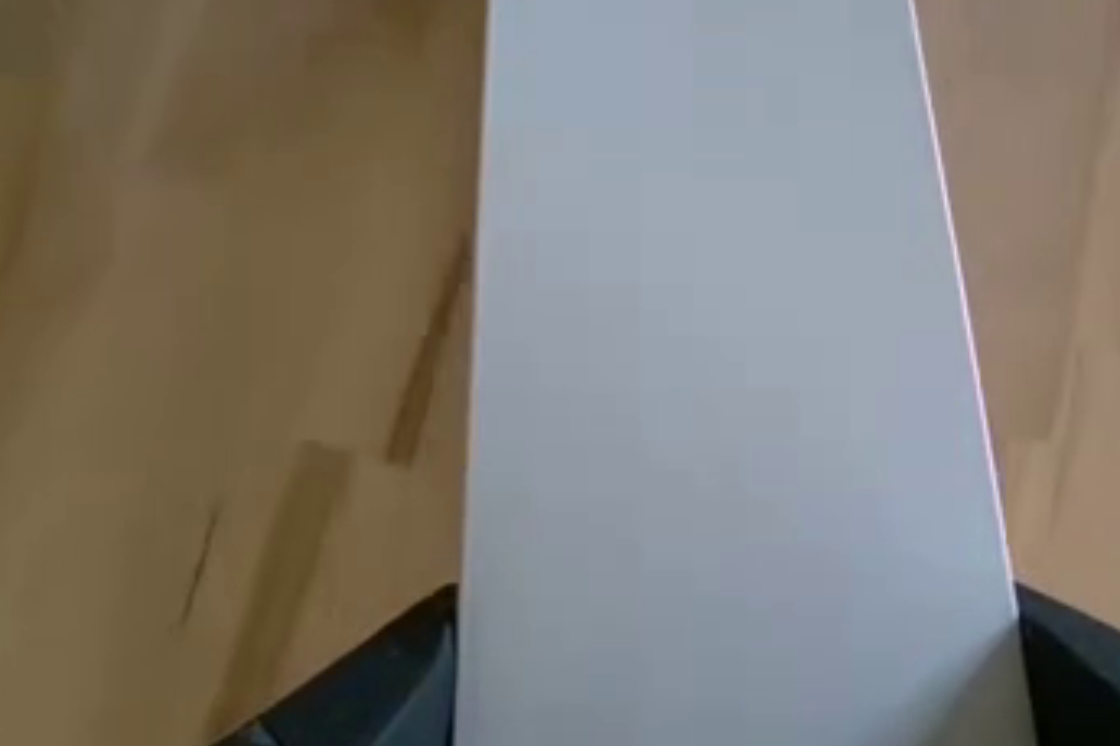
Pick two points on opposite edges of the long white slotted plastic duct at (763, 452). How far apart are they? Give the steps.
Physical size ≈ 4.7 cm
Endpoints: (473, 452), (988, 452)
Apparent size = 988 - 473 = 515 px
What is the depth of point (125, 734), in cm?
17.7
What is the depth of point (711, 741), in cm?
8.6
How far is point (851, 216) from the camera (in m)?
0.11
